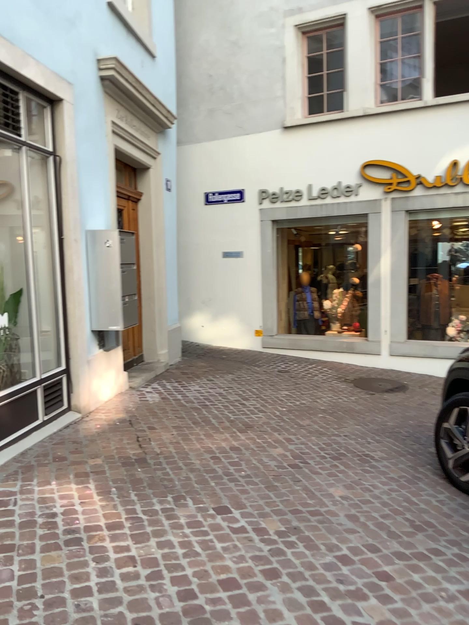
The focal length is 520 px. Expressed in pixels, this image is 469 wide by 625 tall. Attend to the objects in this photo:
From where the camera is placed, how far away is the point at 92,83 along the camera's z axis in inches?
193

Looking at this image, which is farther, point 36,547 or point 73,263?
point 73,263

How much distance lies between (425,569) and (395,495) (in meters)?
0.84

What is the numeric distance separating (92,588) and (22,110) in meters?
3.32

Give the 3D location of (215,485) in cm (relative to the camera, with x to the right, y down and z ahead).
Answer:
(-13, 111, 327)

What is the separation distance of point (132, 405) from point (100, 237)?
1601 mm

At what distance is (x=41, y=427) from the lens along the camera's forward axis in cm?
403

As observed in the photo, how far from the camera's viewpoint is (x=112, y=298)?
15.8 feet

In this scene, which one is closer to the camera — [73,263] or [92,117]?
[73,263]

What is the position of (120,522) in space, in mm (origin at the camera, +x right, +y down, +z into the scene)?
(-607, 1111, 2715)

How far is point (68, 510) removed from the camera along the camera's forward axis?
282 centimetres

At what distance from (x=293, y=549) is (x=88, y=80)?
4.31 metres

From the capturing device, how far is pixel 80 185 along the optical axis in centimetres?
461

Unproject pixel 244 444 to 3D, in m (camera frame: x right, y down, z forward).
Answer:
(0.07, 1.06, 4.09)

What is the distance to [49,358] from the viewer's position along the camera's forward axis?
4.50m

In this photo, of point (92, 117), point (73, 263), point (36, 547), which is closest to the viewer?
point (36, 547)

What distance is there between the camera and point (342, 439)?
4.40 metres

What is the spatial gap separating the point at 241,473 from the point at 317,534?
82cm

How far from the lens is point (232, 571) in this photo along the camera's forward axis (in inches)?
93.7

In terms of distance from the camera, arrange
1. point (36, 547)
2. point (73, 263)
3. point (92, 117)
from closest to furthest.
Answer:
point (36, 547) → point (73, 263) → point (92, 117)

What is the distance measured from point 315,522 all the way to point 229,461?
93 centimetres

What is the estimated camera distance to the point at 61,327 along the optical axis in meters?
4.41
